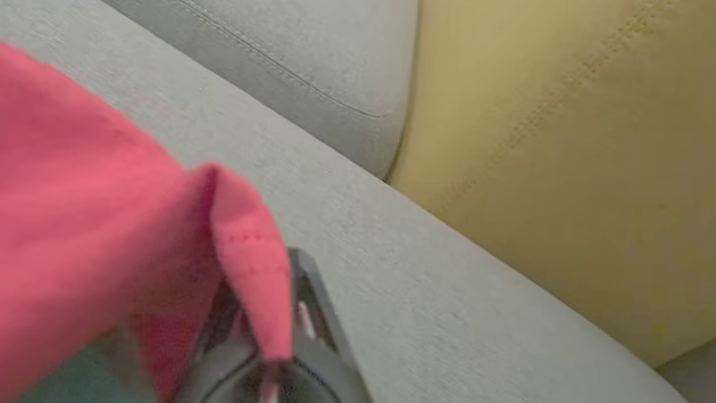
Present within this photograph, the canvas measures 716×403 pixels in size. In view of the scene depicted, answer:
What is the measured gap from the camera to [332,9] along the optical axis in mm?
574

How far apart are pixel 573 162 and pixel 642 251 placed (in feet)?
0.320

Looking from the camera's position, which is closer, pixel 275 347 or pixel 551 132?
pixel 275 347

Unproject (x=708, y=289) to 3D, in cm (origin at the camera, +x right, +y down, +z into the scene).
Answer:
(28.4, 7.3, 50.2)

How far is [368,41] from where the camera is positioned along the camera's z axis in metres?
0.587

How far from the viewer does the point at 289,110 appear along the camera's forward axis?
500mm

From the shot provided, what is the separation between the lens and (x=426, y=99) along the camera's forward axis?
0.627 metres

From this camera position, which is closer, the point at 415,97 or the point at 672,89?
the point at 672,89

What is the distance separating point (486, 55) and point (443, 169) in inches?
4.73

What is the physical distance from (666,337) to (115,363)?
520mm

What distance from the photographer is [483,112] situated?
0.506 meters

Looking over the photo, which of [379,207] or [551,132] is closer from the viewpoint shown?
[379,207]

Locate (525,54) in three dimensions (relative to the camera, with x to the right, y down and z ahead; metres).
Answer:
(0.134, -0.119, 0.488)

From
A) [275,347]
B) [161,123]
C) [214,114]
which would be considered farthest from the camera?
[214,114]

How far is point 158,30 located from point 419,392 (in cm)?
37.4

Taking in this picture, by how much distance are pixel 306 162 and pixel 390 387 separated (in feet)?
0.473

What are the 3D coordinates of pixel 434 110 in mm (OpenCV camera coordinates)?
(75, -91, 590)

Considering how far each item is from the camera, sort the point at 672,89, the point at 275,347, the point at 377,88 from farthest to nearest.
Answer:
the point at 377,88
the point at 672,89
the point at 275,347

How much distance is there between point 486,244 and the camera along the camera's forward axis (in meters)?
0.505

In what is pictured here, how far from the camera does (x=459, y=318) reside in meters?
0.310

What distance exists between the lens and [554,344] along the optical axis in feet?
1.185

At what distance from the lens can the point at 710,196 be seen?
45.1cm

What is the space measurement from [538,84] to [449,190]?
11.0 centimetres
